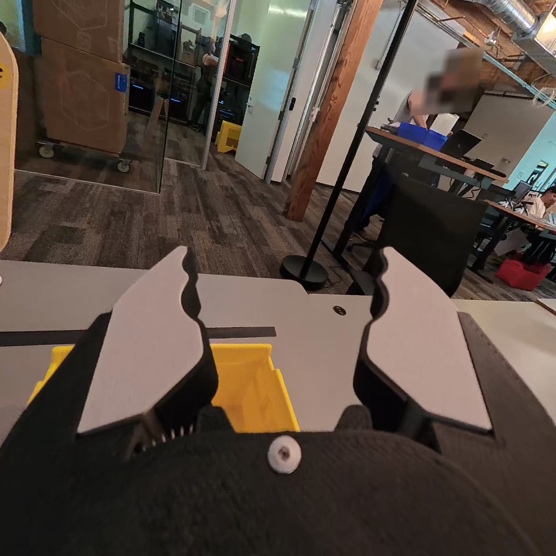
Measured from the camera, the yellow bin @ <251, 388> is 0.36 metres away.
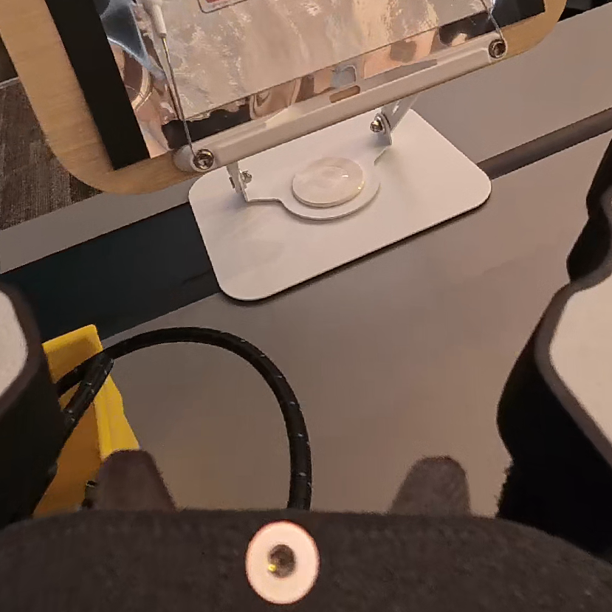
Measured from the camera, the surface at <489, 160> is 0.49 metres away.
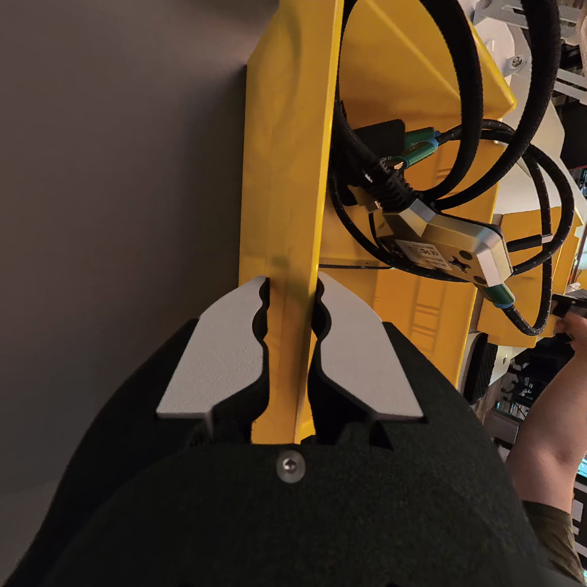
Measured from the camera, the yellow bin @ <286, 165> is 0.13 metres away.
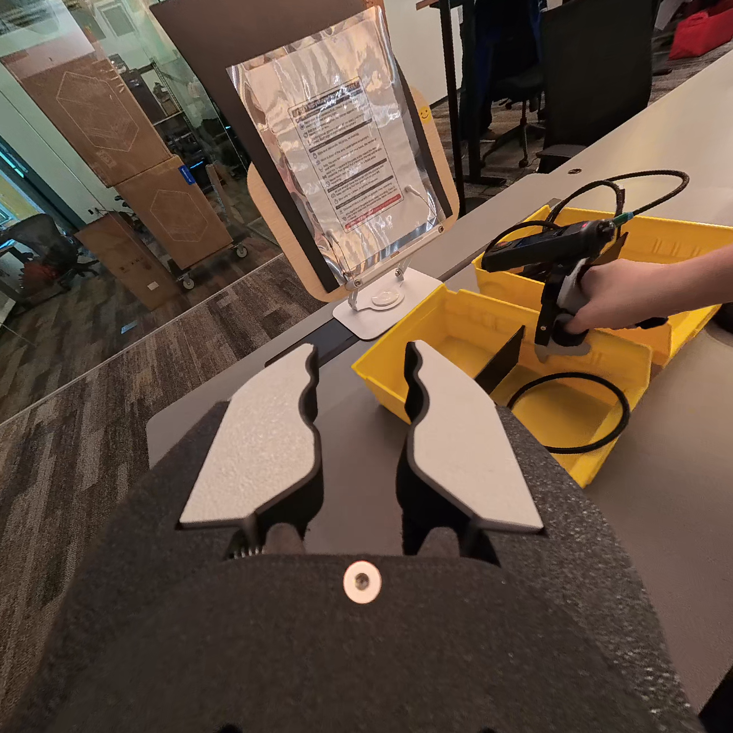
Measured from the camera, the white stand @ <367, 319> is 0.67 metres away.
